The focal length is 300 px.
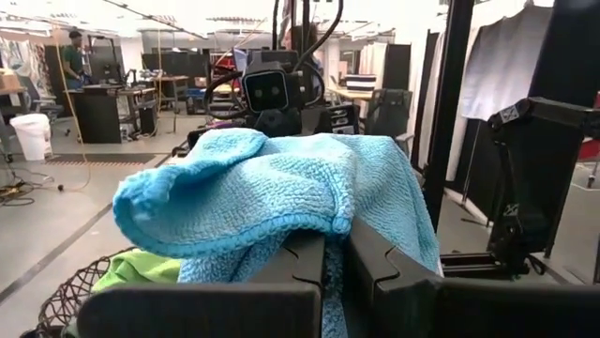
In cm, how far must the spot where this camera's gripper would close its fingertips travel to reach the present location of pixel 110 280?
57.1

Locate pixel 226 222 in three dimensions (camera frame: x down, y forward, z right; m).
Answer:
(0.015, 0.093, -0.023)

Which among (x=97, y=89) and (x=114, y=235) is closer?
(x=114, y=235)

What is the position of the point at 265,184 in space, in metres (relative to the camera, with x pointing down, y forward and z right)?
(0.004, 0.097, -0.012)

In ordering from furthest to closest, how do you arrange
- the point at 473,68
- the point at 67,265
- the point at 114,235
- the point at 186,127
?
the point at 186,127
the point at 473,68
the point at 114,235
the point at 67,265

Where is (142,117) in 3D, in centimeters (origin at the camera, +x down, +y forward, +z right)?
(-96.4, 542.2, -285.4)

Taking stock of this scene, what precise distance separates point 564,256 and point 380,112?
2055mm

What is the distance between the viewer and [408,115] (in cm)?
329.0

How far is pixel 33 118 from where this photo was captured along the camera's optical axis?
415.3 cm

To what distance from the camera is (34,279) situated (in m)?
2.025

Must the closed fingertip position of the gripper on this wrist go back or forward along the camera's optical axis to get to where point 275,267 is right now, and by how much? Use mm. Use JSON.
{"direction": "back", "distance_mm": 45}

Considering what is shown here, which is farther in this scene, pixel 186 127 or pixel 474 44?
pixel 186 127

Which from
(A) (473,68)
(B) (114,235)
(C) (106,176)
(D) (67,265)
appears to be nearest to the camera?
(D) (67,265)

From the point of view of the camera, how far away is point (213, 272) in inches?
3.99

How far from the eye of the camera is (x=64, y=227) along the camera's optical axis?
2.669m

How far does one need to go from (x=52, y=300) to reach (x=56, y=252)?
7.662ft

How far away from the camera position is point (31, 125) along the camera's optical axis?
162.24 inches

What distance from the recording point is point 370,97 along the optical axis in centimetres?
356.4

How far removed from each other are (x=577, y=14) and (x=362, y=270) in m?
2.364

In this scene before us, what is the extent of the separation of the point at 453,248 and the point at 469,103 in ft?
5.393

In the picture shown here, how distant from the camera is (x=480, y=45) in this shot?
10.220 feet

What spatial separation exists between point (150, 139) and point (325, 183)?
6021 millimetres

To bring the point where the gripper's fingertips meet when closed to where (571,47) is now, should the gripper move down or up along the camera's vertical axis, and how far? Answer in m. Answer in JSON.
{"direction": "up", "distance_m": 0.726}

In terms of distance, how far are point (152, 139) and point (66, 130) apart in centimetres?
137.0

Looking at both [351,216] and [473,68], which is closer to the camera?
[351,216]

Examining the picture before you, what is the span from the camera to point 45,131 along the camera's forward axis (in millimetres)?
4280

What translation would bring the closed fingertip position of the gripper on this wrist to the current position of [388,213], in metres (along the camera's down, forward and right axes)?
(-0.002, 0.014, 0.025)
